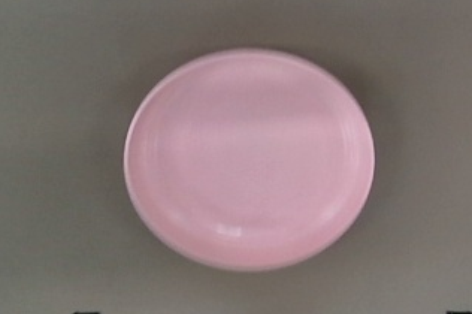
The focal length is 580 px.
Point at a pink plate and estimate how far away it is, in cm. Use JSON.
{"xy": [250, 147], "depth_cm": 47.9}
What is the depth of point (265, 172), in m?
0.489
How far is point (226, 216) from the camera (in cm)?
50.1
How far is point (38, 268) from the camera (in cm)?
51.3
